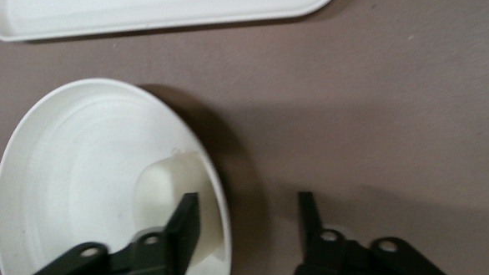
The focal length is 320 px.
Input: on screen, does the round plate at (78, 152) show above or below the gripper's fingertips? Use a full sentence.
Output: The round plate at (78, 152) appears above the gripper's fingertips in the image.
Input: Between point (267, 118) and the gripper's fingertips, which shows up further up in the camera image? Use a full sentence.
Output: Point (267, 118) is further up in the camera image.
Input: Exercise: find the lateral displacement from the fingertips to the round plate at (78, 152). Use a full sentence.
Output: Centering the tool tip on the round plate calls for a sideways translation of 14 centimetres to the left.
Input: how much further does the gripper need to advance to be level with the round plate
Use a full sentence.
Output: For the fingertips to be even with the round plate, the arm must advance 9 centimetres.
